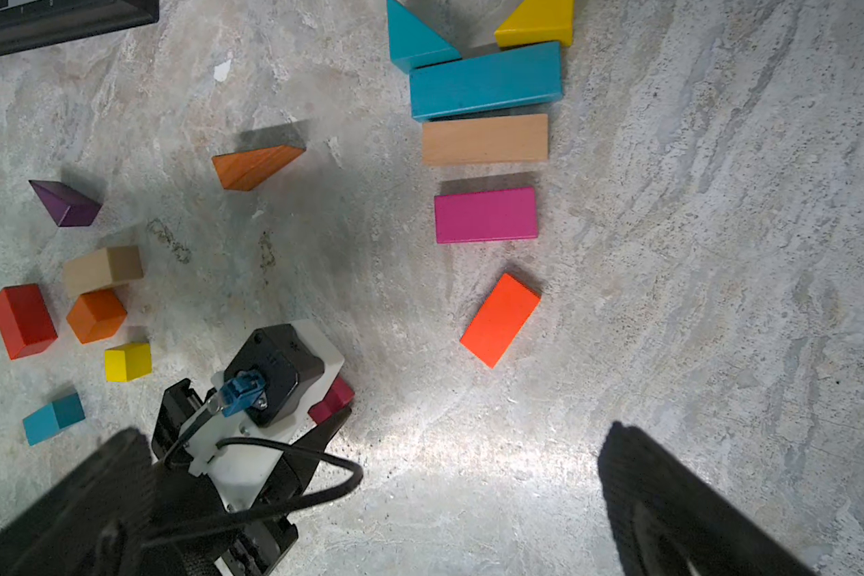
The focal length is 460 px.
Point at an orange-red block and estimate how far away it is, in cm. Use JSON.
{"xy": [20, 309], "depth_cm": 42.3}
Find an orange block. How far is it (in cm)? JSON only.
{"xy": [507, 309], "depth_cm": 27.6}
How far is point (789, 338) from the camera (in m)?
0.23
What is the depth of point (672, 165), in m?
0.25
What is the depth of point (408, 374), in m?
0.30
